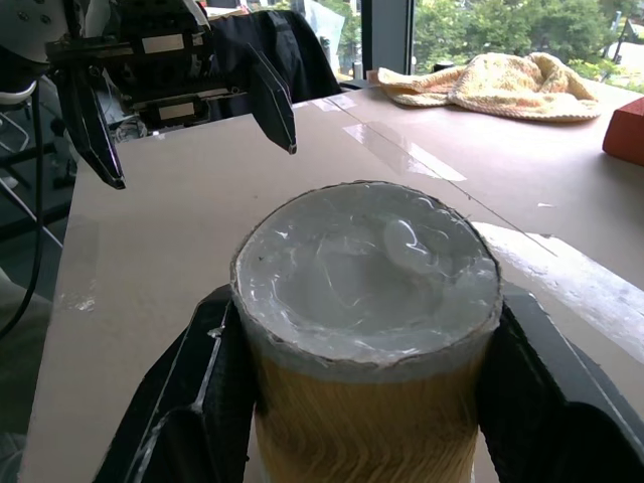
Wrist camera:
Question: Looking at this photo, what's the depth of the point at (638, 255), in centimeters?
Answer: 28.9cm

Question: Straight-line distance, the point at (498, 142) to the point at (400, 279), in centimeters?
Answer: 44.6cm

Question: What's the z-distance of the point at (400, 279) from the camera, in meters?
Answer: 0.075m

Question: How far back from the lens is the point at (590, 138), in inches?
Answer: 17.4in

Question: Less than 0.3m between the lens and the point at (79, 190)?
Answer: nope

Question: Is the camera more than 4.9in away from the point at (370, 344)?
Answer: nope

